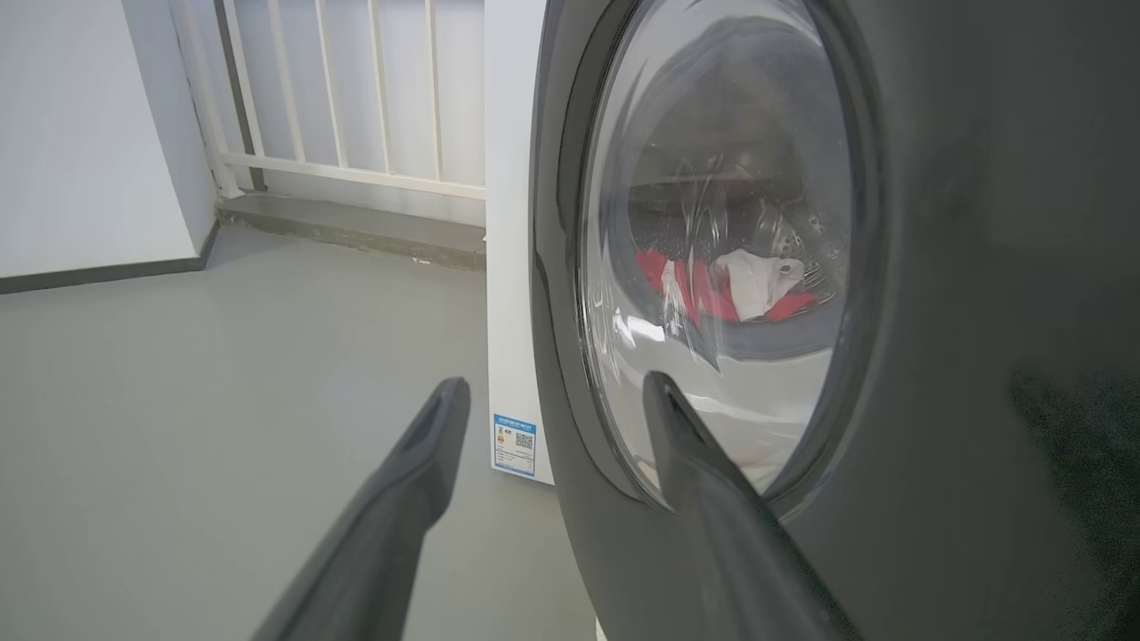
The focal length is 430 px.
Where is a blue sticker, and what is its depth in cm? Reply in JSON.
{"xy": [514, 443], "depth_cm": 62.0}
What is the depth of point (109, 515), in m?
0.533
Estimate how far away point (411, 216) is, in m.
1.321
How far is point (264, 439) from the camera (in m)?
0.675
